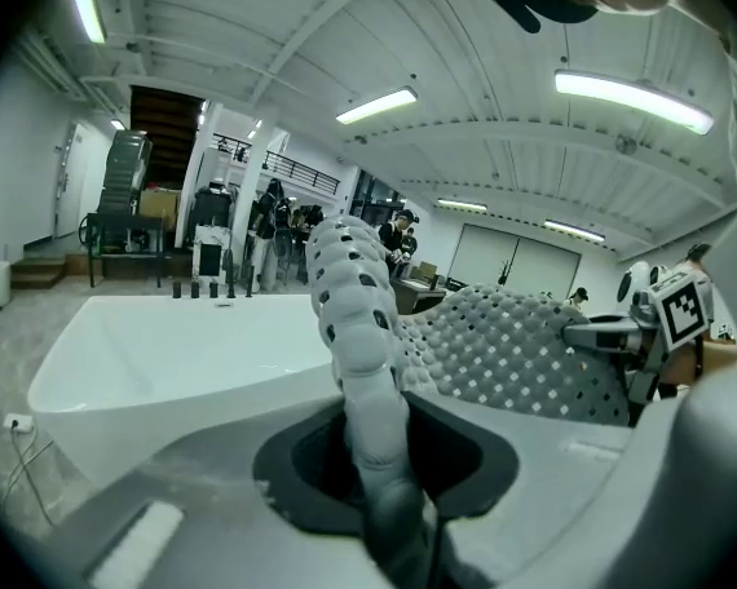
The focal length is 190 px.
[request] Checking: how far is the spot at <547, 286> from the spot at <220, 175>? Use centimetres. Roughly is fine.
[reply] around 795 cm
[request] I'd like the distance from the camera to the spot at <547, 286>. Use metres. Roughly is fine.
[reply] around 3.86 m
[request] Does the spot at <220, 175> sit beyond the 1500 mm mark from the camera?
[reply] yep
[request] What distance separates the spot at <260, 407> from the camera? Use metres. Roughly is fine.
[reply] around 0.52 m
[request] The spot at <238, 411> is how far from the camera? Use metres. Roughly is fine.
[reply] around 0.47 m
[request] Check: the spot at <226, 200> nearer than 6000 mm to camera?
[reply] yep
